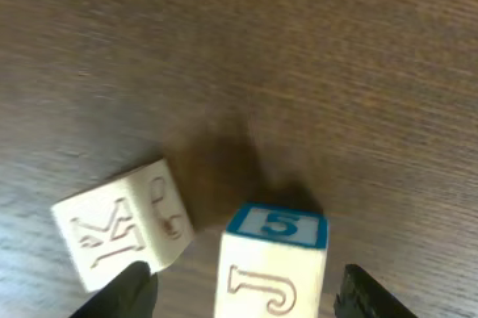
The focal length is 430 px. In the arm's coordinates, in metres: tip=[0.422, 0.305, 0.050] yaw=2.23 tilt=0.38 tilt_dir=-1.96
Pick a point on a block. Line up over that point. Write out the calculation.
Block: pixel (275, 241)
Going straight down, the gripper lands at: (260, 244)
Error right in the image ≈ 0.004 m
Error up in the image ≈ 0.002 m
Image right, in the arm's axes = (cos(yaw), sin(yaw)) = (cos(2.23), sin(2.23)) = (-0.612, 0.790)
Image up, in the arm's axes = (-sin(yaw), cos(yaw)) = (-0.790, -0.612)
Move = error right × image right + error up × image up = 0.004 × (-0.612, 0.790) + 0.002 × (-0.790, -0.612) = (-0.004, 0.002) m
New position = tip + move = (0.422, 0.305) + (-0.004, 0.002) = (0.418, 0.307) m
Distance to move = √((-0.004)² + 0.002²) = 0.004 m
Lined up already (within 0.02 m)? 0.004 < 0.02, so yes
